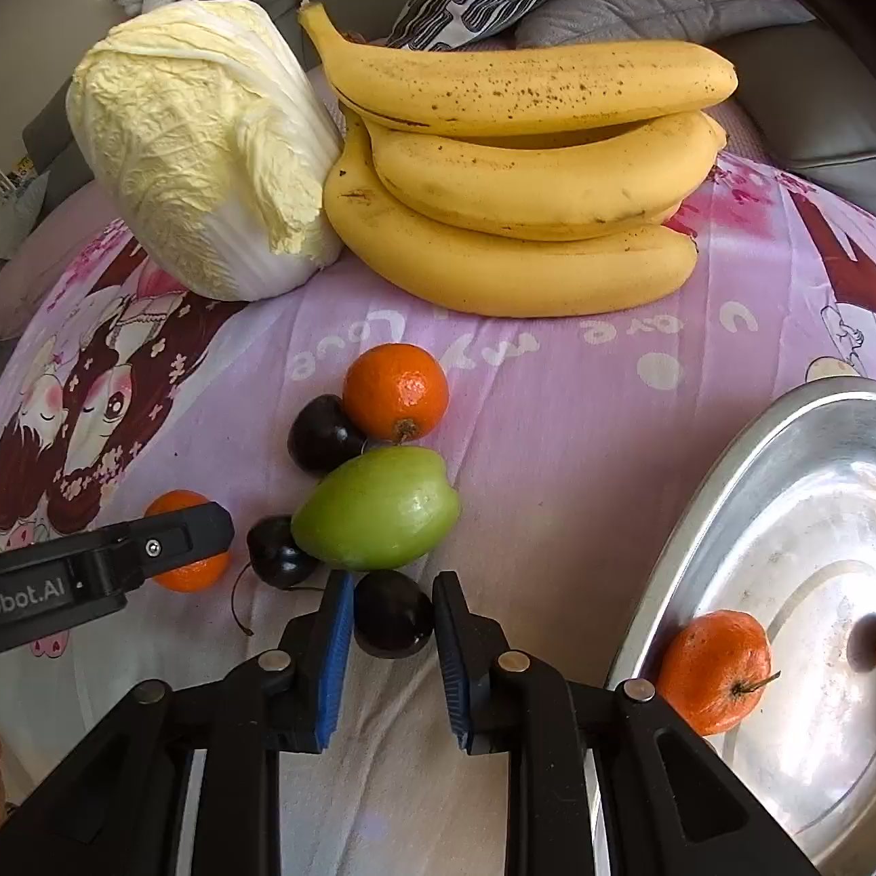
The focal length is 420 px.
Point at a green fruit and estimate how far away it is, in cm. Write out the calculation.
Position in the image: (386, 507)
Endpoints: (301, 548), (446, 479)
Size in pixels = √((446 - 301)² + (548 - 479)²) = 161 px
Actual size ≈ 5.1 cm
Distance from the camera = focal length × actual size / size in pixels = 420 × 5.1 / 161 = 13.3 cm
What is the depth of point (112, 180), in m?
0.108
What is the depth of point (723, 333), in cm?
12.7
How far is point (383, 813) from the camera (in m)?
0.109
